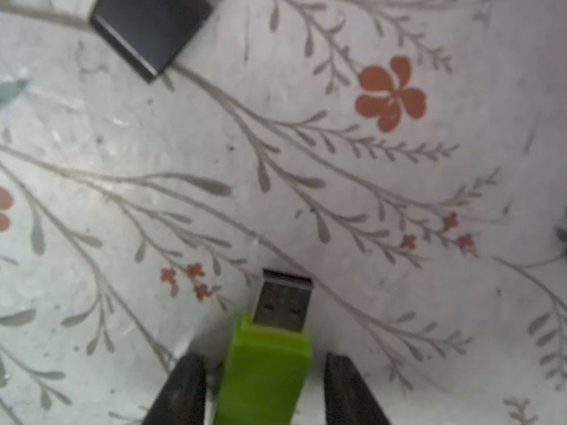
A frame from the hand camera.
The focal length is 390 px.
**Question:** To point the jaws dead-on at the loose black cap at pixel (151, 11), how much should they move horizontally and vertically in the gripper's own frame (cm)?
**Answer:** Left by 2.0 centimetres / up by 8.0 centimetres

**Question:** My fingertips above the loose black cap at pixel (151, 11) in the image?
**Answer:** No

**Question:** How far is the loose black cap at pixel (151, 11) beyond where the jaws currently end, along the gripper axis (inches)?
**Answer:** Approx. 0.2 inches

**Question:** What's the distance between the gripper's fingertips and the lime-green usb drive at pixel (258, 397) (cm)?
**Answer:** Approx. 0.6 centimetres

